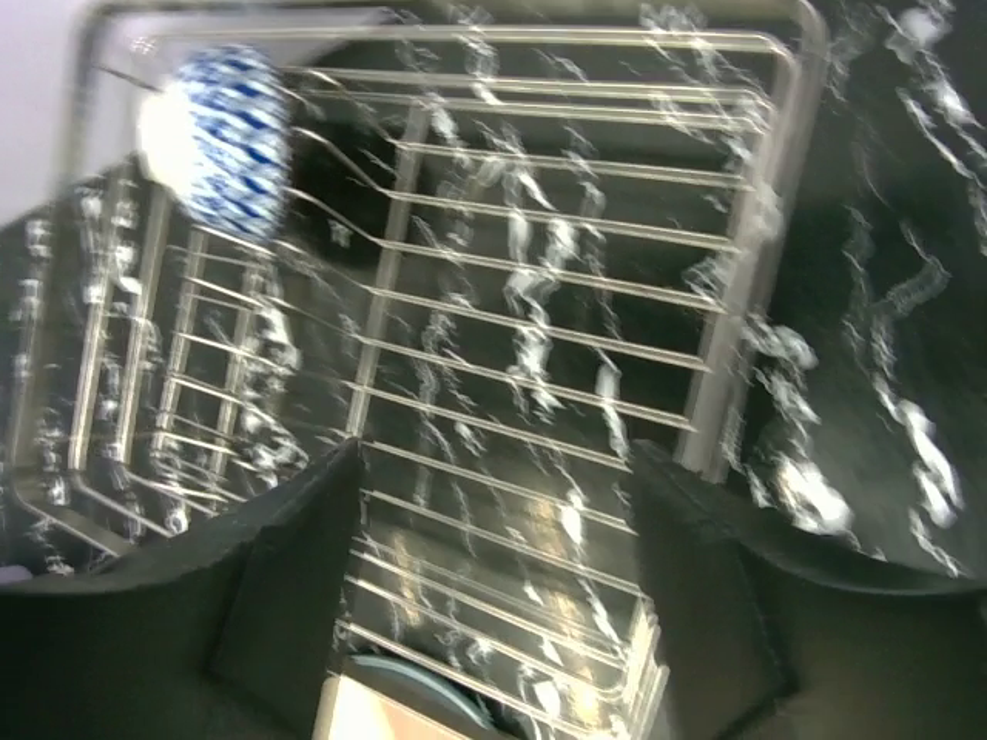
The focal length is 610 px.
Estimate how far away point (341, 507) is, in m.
0.131
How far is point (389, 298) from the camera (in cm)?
39.8
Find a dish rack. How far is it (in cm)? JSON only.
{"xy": [540, 307], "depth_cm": 35.7}
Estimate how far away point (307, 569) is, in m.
0.108
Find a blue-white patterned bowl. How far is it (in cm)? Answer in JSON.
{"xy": [213, 130], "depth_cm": 31.6}
